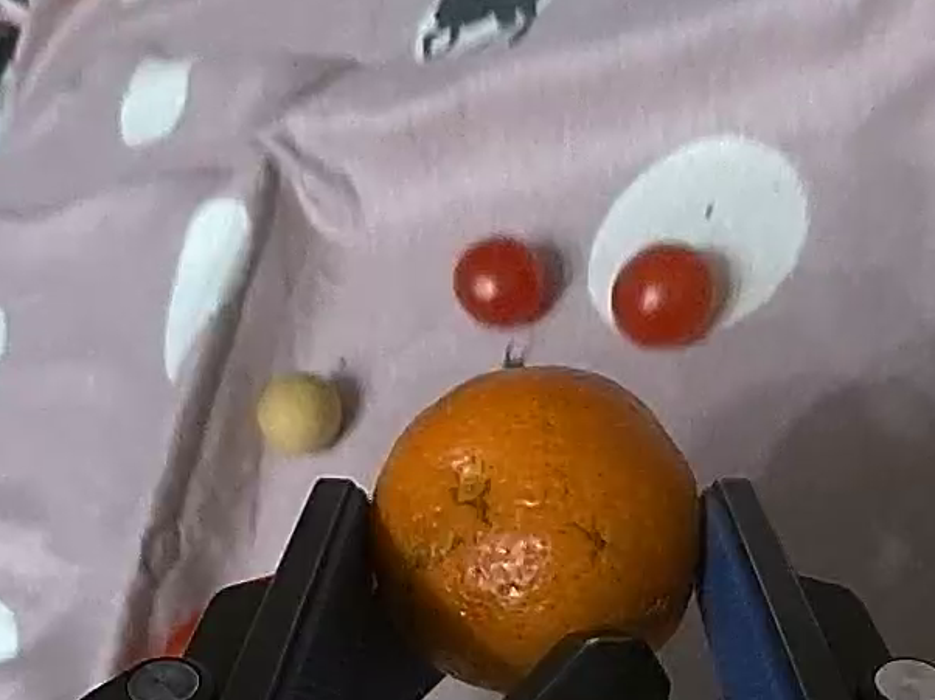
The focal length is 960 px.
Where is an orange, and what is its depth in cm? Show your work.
Location: (535, 506)
Endpoints: (377, 562), (692, 477)
Size in the image = √((692 - 377)² + (562 - 477)²) = 326 px
Real size ≈ 3.8 cm
Distance from the camera = focal length · real size / size in the image = 960 · 3.8 / 326 = 11.2 cm
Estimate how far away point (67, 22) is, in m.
0.634
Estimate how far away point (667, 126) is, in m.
0.300
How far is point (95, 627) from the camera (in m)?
0.276
